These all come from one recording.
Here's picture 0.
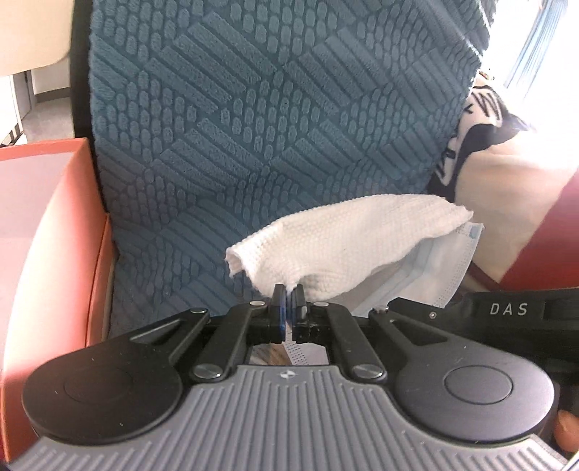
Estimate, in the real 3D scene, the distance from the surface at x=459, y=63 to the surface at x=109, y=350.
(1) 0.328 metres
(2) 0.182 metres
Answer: (1) 0.328 metres
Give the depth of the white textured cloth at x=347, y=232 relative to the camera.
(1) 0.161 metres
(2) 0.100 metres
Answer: (1) 0.161 metres
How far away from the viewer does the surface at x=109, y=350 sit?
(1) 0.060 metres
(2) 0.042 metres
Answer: (1) 0.060 metres
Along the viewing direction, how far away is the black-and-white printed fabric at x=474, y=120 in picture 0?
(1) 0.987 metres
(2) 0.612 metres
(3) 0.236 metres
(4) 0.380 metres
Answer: (3) 0.236 metres
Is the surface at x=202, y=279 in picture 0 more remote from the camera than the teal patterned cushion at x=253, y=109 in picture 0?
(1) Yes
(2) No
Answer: (1) Yes
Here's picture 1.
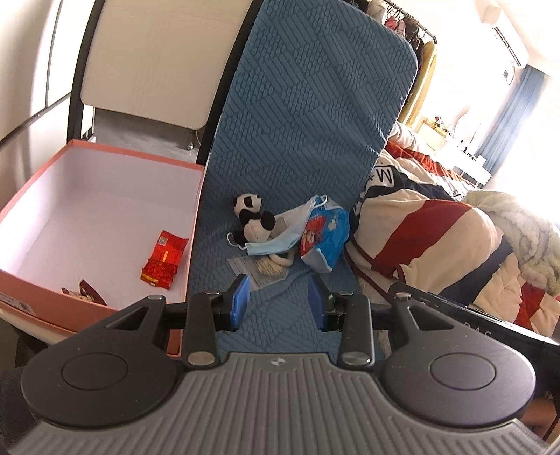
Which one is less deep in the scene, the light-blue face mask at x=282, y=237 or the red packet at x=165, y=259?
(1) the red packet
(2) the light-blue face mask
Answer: (1) the red packet
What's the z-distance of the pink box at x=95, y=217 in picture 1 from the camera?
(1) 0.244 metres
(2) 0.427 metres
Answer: (2) 0.427 metres
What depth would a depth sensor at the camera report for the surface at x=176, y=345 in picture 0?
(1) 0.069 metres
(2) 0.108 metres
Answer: (1) 0.069 metres
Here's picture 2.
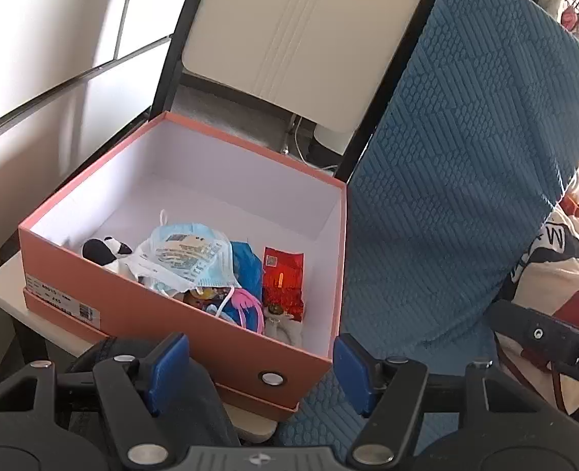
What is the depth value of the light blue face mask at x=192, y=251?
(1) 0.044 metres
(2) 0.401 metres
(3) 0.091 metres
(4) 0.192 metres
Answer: (2) 0.401 metres
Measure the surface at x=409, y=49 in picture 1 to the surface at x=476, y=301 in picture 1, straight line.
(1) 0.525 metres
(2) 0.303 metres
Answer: (1) 0.525 metres
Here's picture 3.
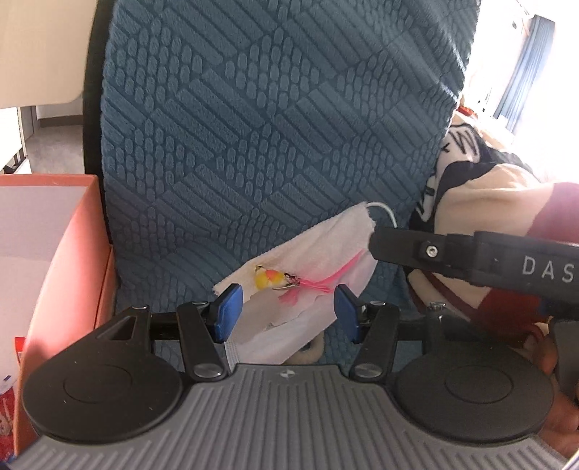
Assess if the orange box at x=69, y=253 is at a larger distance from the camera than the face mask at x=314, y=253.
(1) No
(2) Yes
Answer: (1) No
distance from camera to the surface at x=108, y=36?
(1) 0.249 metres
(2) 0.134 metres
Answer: (2) 0.134 metres
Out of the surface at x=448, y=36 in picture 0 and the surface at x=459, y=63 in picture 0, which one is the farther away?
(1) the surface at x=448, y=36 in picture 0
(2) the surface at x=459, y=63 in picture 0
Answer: (2) the surface at x=459, y=63 in picture 0
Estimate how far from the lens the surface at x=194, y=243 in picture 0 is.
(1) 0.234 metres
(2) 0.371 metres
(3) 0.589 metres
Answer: (1) 0.234 metres
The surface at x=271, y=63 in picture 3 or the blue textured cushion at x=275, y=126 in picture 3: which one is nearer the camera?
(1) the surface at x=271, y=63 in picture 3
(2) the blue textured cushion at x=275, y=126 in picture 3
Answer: (1) the surface at x=271, y=63 in picture 3
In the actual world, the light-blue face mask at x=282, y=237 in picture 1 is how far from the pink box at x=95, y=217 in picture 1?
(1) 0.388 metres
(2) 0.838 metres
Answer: (1) 0.388 metres
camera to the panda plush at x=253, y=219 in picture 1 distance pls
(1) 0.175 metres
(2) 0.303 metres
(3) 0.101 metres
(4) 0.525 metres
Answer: (4) 0.525 metres
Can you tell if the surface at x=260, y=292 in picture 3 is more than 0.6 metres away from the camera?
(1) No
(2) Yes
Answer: (1) No
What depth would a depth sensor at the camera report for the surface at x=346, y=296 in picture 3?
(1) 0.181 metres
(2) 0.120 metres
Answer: (2) 0.120 metres
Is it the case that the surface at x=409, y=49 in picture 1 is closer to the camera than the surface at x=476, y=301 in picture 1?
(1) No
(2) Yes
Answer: (1) No
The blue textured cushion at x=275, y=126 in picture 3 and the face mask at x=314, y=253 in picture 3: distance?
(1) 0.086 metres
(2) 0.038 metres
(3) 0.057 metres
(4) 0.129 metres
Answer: (4) 0.129 metres
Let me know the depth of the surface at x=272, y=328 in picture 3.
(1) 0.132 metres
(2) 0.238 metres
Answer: (2) 0.238 metres
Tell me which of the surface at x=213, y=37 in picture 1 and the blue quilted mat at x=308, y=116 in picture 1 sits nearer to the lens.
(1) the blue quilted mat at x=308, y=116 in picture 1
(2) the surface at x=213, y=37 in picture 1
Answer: (2) the surface at x=213, y=37 in picture 1
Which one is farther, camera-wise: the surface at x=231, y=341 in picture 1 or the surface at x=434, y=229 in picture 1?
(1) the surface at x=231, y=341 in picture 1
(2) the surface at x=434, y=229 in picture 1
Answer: (2) the surface at x=434, y=229 in picture 1
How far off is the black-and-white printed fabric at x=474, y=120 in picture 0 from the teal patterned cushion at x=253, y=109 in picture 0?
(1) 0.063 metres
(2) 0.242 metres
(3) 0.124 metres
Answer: (2) 0.242 metres
